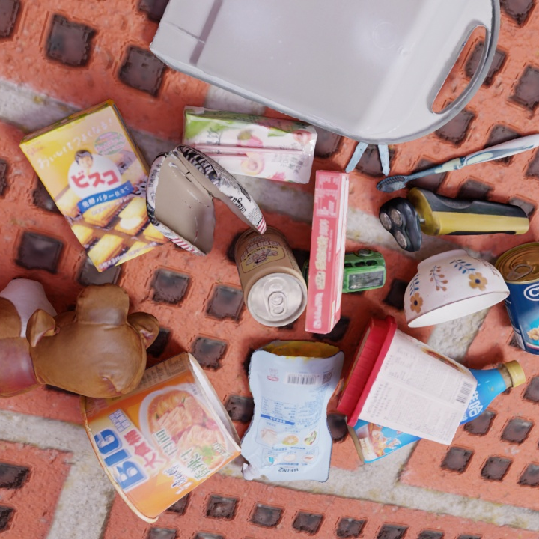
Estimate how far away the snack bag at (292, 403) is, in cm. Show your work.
Edges: (298, 340), (283, 481)
Real span ≈ 16.4 cm
Span in the image = √((298 − 283)² + (481 − 340)²) = 142 px
Focal length ≈ 690 px
Depth = focal length × real span / span in the image = 690 × 16.4 / 142 = 79.7 cm
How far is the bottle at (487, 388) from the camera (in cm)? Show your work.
Edges: (355, 447), (523, 371)
Real span ≈ 22.0 cm
Span in the image = √((523 − 355)² + (447 − 371)²) = 184 px
Depth = focal length × real span / span in the image = 690 × 22.0 / 184 = 82.5 cm
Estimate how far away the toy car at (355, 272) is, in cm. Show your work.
Edges: (305, 279), (385, 264)
Real span ≈ 8.7 cm
Span in the image = √((385 − 305)² + (279 − 264)²) = 81 px
Depth = focal length × real span / span in the image = 690 × 8.7 / 81 = 74.1 cm
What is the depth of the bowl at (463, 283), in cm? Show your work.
Edges: (404, 310), (502, 276)
Real span ≈ 11.2 cm
Span in the image = √((502 − 404)² + (310 − 276)²) = 104 px
Depth = focal length × real span / span in the image = 690 × 11.2 / 104 = 74.3 cm
